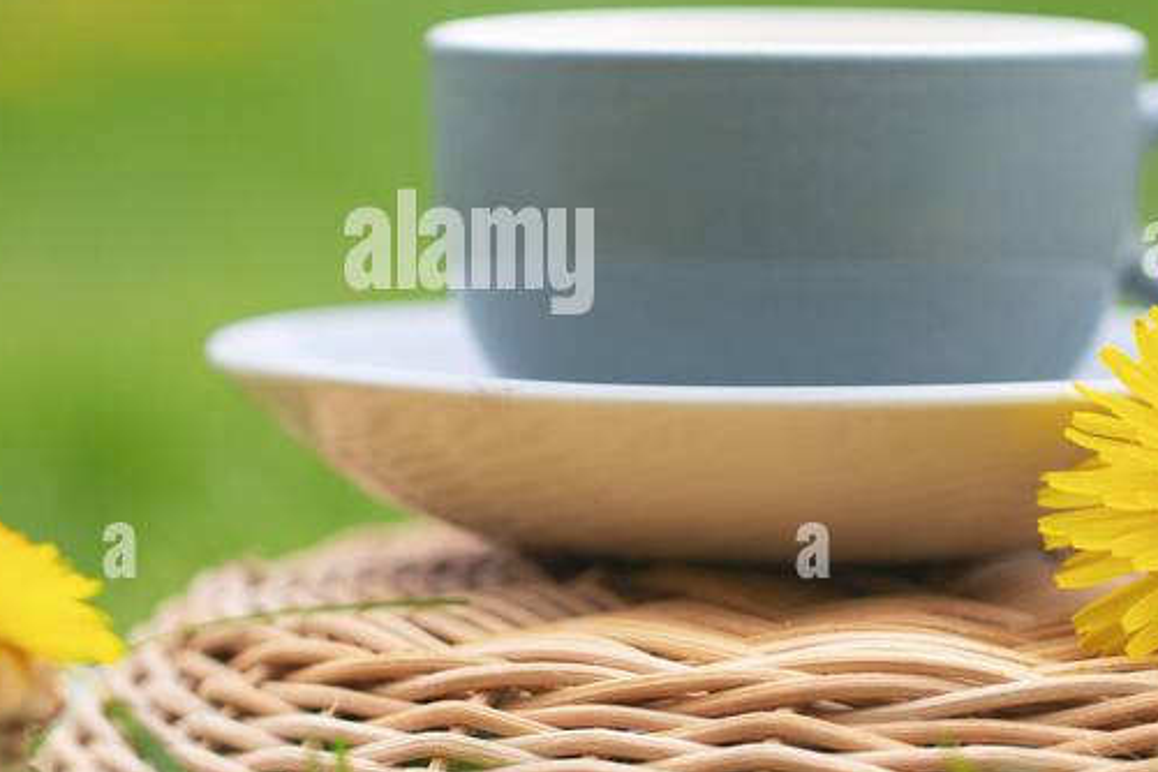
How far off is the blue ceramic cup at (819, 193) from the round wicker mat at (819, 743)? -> 6.9 centimeters
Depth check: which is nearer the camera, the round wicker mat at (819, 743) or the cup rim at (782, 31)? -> The round wicker mat
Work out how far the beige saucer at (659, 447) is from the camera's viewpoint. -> 51.8 centimeters
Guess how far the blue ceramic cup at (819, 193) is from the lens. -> 53.3 centimeters
